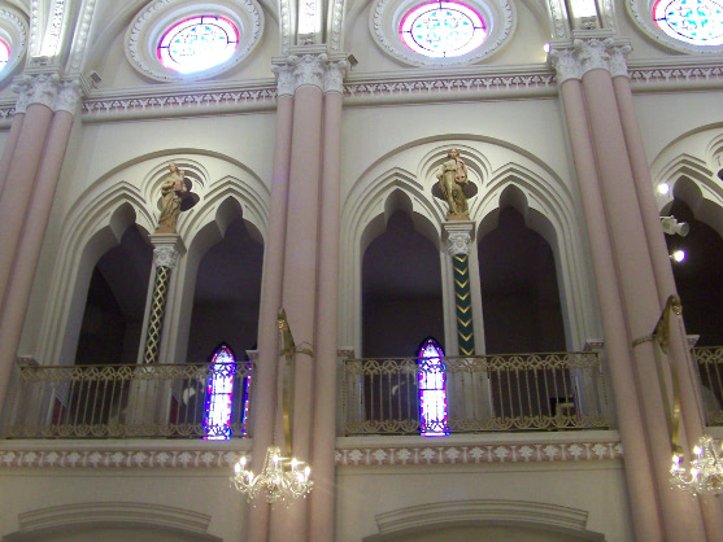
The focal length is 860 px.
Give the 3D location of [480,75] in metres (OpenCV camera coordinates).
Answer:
(1.78, -2.93, 12.92)

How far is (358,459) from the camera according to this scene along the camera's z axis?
979cm

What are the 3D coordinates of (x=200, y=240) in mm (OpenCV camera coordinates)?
(-2373, -450, 12623)

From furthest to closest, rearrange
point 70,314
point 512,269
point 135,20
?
point 512,269
point 135,20
point 70,314

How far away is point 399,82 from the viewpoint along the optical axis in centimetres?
1296

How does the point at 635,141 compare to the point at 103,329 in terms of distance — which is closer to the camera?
the point at 635,141

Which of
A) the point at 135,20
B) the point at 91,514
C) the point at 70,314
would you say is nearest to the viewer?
the point at 91,514

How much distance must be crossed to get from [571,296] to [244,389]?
511cm

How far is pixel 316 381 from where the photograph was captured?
10013 millimetres

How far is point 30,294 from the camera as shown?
1128 centimetres

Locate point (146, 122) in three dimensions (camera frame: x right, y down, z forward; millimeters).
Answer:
(-3352, -2311, 13217)

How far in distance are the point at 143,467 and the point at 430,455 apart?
3.30 metres

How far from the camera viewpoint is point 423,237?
1692cm

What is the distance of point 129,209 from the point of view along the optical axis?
42.3 feet

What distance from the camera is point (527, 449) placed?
9.77 meters

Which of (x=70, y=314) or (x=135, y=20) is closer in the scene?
(x=70, y=314)

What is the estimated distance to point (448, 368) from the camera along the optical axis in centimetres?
1061

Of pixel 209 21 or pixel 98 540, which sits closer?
pixel 98 540

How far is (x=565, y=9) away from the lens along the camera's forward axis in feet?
43.0

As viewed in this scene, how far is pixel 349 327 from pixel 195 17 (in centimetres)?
685

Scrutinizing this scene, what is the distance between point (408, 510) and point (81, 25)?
9.23m

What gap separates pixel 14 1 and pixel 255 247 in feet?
20.6

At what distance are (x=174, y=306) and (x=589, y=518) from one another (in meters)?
5.91
